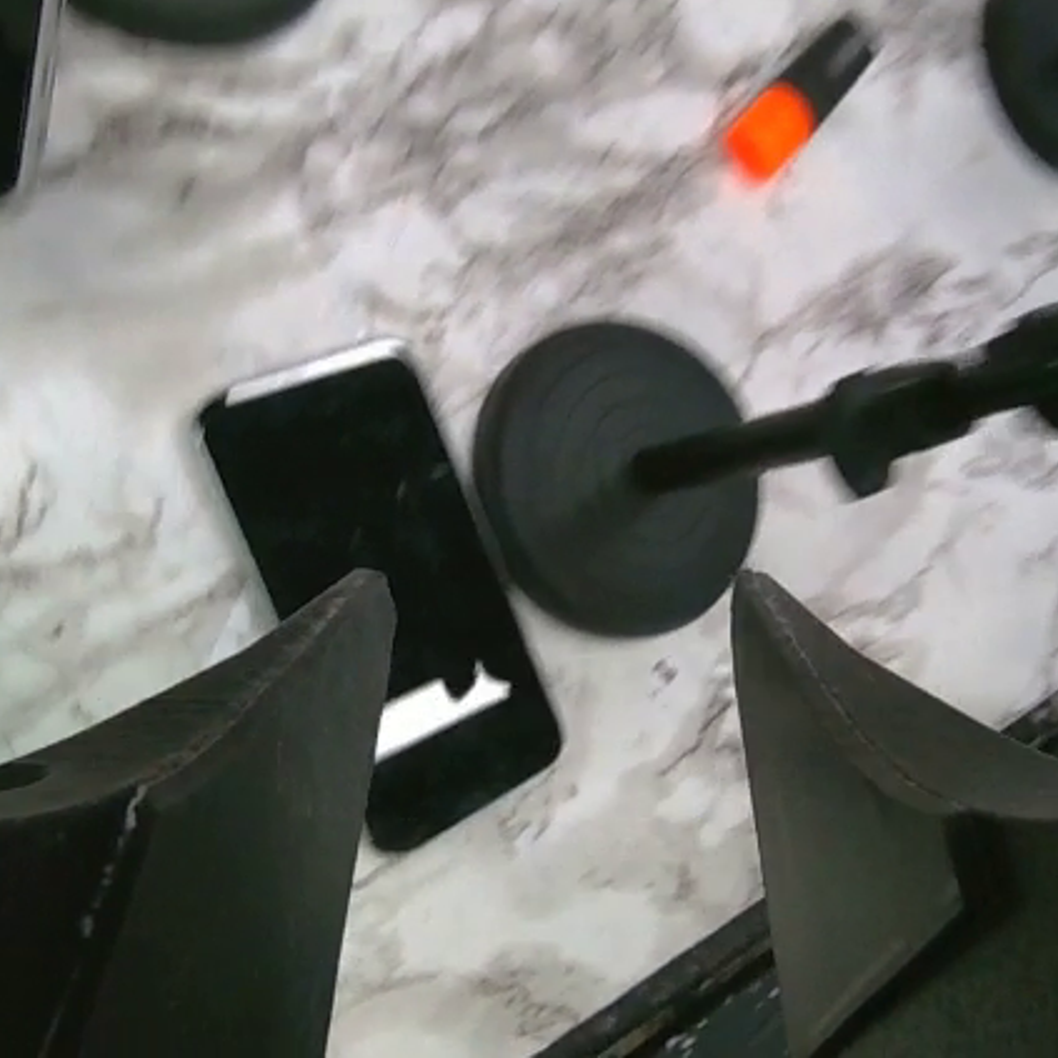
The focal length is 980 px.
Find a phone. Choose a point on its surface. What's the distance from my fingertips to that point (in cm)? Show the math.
Where the fingertips would meet: at (561, 594), depth ≈ 14.9 cm
Phone: at (328, 451), depth ≈ 29.3 cm
Ahead = object depth - fingertip depth = 29.3 - 14.9 = 14.4 cm
Right of the fingertips ≈ -7.6 cm
Down from the fingertips ≈ -2.4 cm
Distance = √(ahead² + right² + down²) = √(14.4² + (-7.6)² + (-2.4)²) = 16.5 cm
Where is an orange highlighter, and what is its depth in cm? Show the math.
Location: (801, 96)
Opposite edges: (779, 77), (821, 119)
Size in the image = √((821 - 779)² + (119 - 77)²) = 59 px
Actual size ≈ 2.5 cm
Distance = focal length · actual size / size in the image = 980 · 2.5 / 59 = 41.5 cm
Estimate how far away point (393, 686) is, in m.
0.29
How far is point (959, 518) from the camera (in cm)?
44.2
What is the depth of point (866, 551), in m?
0.41
